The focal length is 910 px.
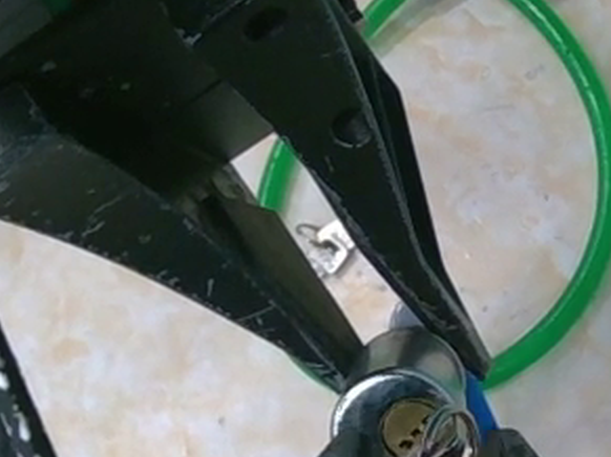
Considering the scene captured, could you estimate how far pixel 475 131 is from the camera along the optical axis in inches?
17.72

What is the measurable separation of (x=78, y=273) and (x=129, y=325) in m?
0.049

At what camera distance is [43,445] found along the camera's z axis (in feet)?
1.602

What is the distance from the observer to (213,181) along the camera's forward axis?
211 millimetres

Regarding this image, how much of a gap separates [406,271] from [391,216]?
0.047 ft

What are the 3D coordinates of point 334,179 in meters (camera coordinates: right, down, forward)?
(0.006, -0.009, 0.180)

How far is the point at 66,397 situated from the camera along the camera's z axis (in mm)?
494

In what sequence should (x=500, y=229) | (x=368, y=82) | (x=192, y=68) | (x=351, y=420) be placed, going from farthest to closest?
(x=500, y=229) → (x=368, y=82) → (x=192, y=68) → (x=351, y=420)

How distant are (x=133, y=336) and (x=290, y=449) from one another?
0.369 ft

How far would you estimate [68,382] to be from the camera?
49.7 centimetres

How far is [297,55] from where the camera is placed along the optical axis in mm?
156

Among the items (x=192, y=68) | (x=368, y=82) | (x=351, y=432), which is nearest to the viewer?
(x=351, y=432)

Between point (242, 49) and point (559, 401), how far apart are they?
281 millimetres

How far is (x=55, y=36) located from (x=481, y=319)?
29.6 centimetres

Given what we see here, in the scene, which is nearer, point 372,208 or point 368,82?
point 372,208

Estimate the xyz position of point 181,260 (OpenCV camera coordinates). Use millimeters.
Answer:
(-23, 7, 182)

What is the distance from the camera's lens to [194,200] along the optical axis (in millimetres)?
187

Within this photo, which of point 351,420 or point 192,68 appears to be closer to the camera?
point 351,420

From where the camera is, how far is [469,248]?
42.7cm

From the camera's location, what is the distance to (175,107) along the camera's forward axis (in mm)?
194

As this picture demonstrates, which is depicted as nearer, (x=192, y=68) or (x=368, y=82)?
(x=192, y=68)

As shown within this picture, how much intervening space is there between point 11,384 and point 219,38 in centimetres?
40.9

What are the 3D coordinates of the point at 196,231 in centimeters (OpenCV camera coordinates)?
(-2.0, 0.1, 17.9)
